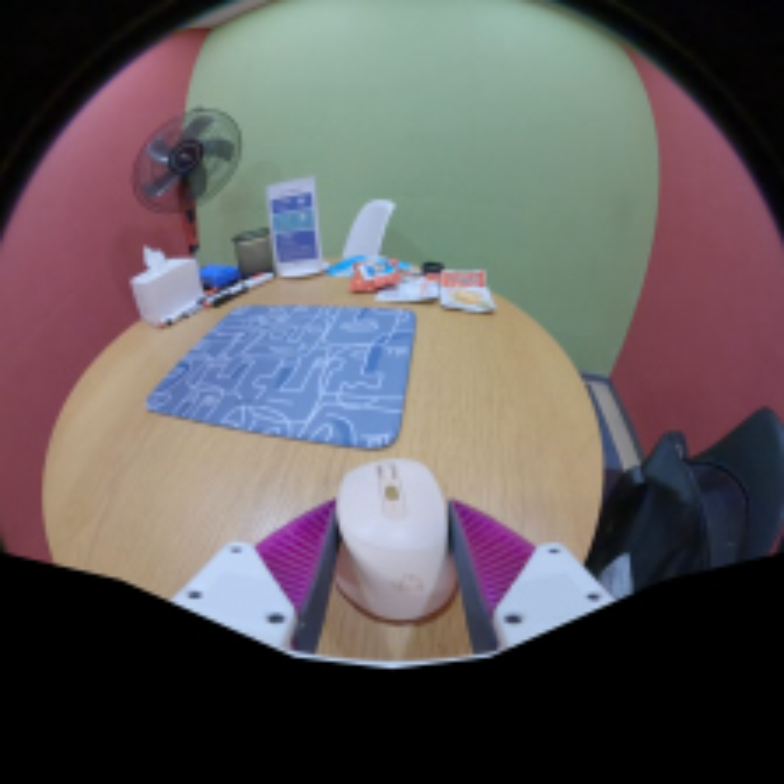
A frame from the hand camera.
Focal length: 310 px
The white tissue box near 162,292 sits 40.9 cm from the camera.
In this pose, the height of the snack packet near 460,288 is 2.4 cm.
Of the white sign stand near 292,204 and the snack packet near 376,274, the white sign stand is taller.
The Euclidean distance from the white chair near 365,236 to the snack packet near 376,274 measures 55.8 cm.
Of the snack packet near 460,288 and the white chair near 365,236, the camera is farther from the white chair.
